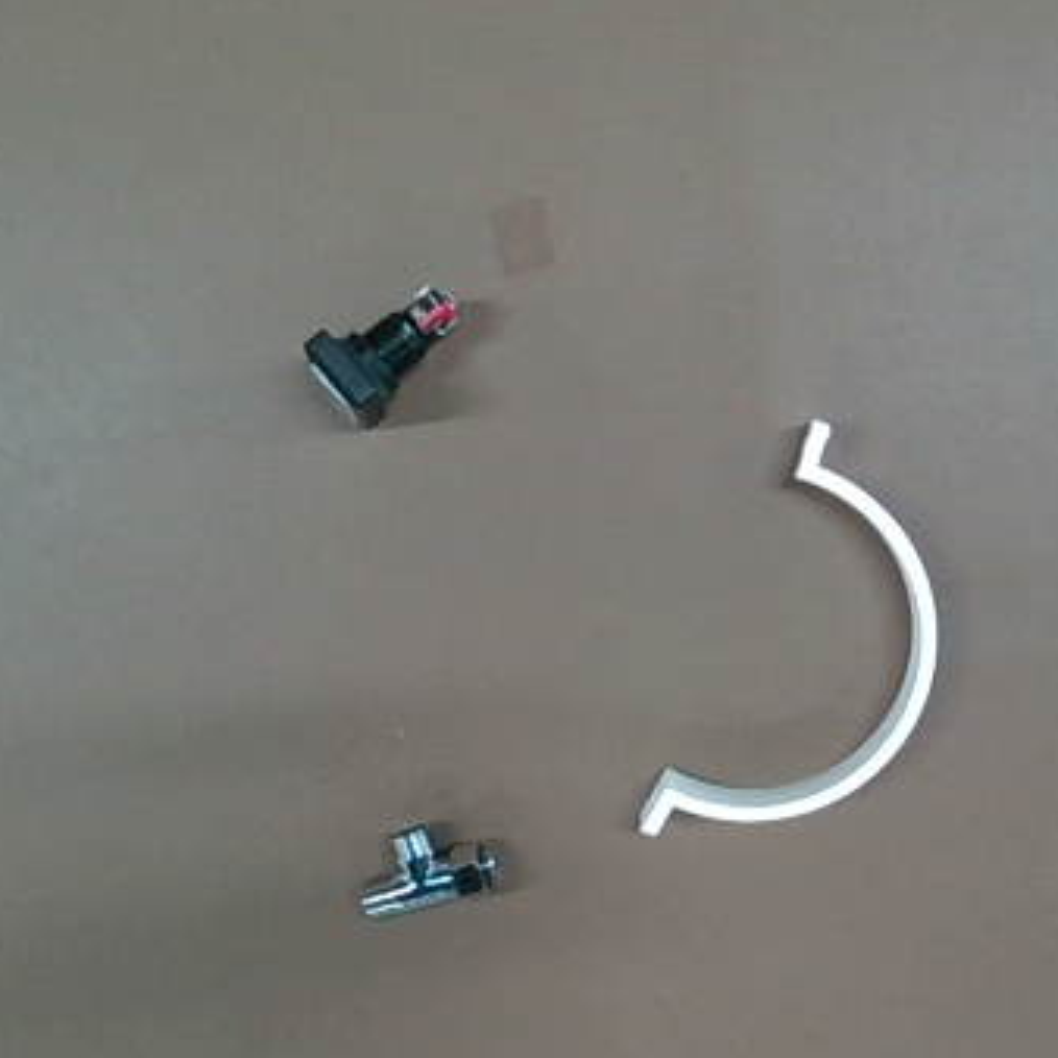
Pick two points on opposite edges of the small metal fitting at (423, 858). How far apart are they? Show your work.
Actual size ≈ 3.7 cm
Edges: (416, 826), (434, 906)
Size in pixels = √((434 - 416)² + (906 - 826)²) = 82 px
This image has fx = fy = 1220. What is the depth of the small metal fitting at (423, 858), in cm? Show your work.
Depth = focal length · actual size / size in pixels = 1220 · 3.7 / 82 = 55.0 cm
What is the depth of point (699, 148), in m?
0.508
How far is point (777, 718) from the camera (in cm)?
54.8
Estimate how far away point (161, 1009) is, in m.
0.571
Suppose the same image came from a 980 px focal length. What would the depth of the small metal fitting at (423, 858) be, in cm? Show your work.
Depth = focal length · actual size / size in pixels = 980 · 3.7 / 82 = 44.2 cm
